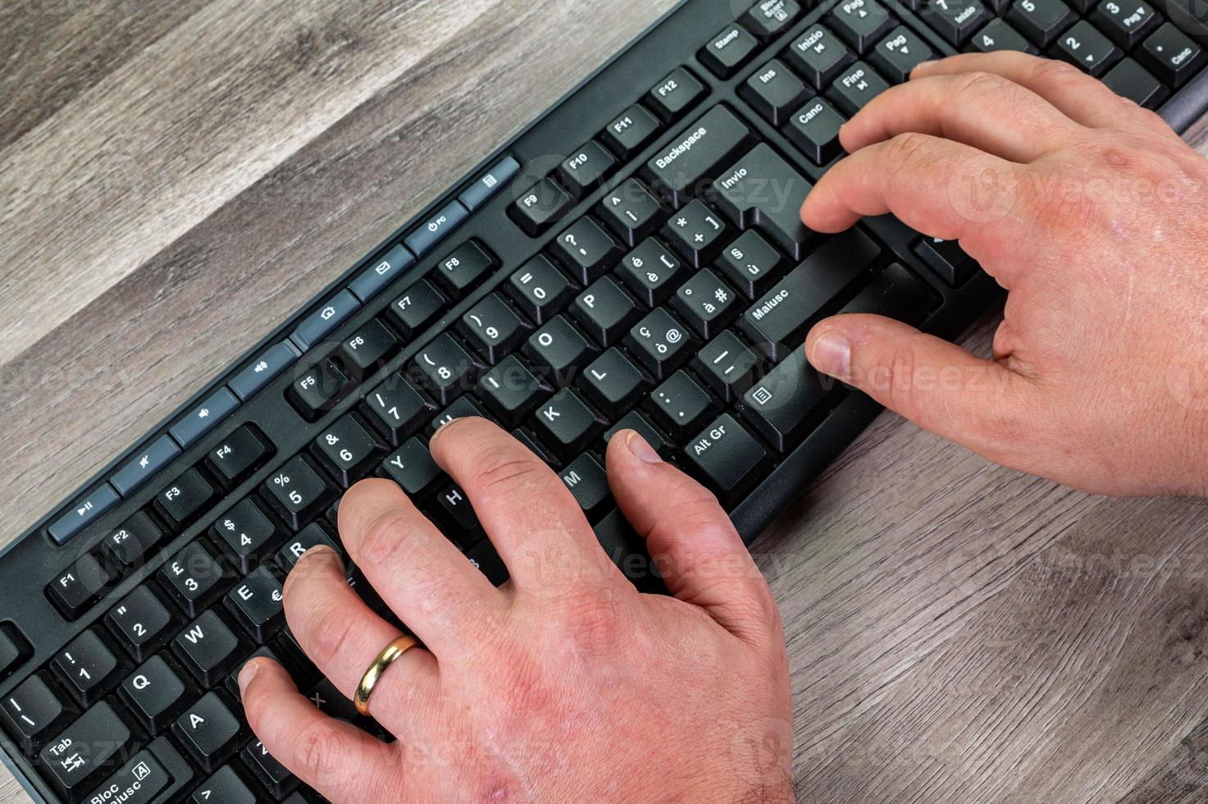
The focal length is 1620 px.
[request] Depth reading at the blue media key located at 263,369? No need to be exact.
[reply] ~46 centimeters
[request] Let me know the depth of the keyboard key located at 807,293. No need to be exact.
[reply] ~47 centimeters
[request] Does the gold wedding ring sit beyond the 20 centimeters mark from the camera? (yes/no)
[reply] Yes
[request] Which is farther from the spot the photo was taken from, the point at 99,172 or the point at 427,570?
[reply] The point at 99,172
